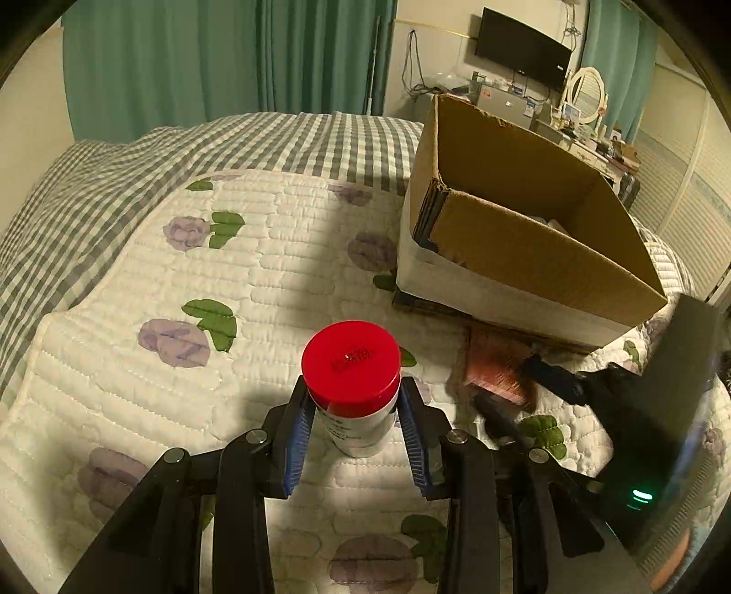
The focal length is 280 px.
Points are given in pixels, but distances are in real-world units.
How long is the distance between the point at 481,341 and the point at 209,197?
273mm

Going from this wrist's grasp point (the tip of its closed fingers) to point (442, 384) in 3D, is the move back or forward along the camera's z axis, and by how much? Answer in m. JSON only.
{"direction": "forward", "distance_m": 0.053}

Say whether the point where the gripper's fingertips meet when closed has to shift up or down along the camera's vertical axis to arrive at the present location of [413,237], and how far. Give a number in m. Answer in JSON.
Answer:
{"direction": "up", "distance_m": 0.076}

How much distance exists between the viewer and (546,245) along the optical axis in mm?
119

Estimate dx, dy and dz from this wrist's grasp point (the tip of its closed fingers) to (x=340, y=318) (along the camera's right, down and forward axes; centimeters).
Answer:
(-0.9, -3.1, 6.4)

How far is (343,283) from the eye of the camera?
20.9 centimetres

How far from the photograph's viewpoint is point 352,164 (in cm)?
28.6

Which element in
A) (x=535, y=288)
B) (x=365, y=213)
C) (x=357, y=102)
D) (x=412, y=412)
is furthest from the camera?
(x=357, y=102)

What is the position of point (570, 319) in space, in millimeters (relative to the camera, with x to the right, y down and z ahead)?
(158, 5, 161)

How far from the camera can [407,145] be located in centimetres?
33.0

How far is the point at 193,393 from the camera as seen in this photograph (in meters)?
0.133

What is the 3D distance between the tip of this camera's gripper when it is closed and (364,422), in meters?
0.034

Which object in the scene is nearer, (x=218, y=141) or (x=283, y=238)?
(x=283, y=238)

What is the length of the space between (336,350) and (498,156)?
11.01 inches

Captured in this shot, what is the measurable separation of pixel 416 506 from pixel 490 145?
12.71 inches

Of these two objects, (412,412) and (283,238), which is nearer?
(412,412)

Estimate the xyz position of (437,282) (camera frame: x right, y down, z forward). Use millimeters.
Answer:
(51, -19, 167)

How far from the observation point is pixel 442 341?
0.665 ft

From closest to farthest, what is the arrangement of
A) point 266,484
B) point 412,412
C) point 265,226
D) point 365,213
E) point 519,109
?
point 266,484 < point 412,412 < point 265,226 < point 365,213 < point 519,109

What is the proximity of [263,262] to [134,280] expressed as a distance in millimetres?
104

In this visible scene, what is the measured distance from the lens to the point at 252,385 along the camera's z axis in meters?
0.152

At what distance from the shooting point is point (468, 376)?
0.591 ft

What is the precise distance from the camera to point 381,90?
1.532 meters

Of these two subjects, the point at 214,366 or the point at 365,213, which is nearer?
the point at 214,366

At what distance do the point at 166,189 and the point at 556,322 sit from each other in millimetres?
367

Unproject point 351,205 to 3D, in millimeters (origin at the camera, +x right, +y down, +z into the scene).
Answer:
(-2, -100, 250)

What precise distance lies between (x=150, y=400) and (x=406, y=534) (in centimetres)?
15.8
